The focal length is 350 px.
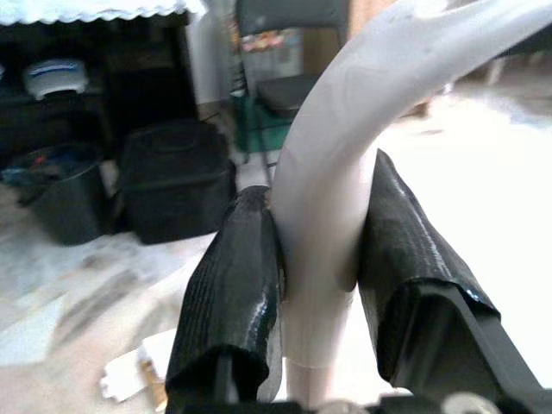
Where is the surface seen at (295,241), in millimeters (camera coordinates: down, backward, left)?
(8, -73, -4)

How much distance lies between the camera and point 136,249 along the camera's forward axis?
1.168 m

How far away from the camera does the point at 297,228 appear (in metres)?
0.071

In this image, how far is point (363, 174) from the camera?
0.065 meters

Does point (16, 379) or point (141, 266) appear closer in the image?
point (16, 379)

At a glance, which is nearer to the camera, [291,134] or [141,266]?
[291,134]

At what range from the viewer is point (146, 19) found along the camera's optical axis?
1.163m

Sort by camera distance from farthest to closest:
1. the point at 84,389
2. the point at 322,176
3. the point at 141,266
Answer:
1. the point at 141,266
2. the point at 84,389
3. the point at 322,176

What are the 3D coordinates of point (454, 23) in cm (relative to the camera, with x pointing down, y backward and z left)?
(-4.0, -7.9, -4.0)

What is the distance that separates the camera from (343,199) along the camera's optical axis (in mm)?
65

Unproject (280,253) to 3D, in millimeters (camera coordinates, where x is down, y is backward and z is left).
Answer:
(11, -77, -1)

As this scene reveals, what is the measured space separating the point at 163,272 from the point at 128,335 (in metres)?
0.211

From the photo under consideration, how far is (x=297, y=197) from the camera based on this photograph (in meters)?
0.067

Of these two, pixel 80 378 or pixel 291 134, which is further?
pixel 80 378

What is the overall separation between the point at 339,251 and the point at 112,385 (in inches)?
36.90

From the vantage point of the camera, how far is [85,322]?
952mm

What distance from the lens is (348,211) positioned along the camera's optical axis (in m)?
0.066

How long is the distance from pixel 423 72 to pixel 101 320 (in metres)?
1.072

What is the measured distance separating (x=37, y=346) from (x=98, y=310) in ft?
0.515

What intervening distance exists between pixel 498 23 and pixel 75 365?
1.062 m

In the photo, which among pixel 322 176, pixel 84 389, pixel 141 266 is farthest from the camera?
pixel 141 266

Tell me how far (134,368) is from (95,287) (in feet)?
1.055

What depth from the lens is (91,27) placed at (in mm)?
1122
